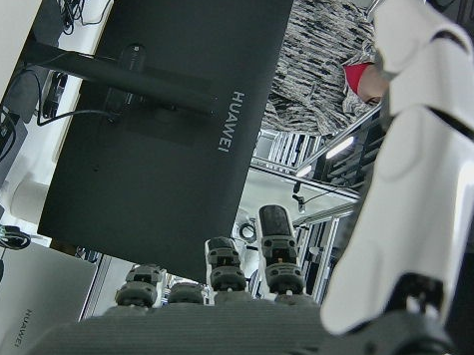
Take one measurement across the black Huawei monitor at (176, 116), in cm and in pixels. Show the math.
True size ≈ 31.8 cm
Endpoints: (81, 88), (255, 140)
Size in the image = √((255 − 81)² + (140 − 88)²) = 182 px
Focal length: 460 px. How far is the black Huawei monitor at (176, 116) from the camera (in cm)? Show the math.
Depth = focal length × true size ÷ size in the image = 460 × 31.8 ÷ 182 = 80.4 cm
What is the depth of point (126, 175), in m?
0.76
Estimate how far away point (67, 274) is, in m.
0.86
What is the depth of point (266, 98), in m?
0.78
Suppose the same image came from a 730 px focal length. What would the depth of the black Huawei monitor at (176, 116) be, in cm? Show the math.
Depth = focal length × true size ÷ size in the image = 730 × 31.8 ÷ 182 = 127.5 cm
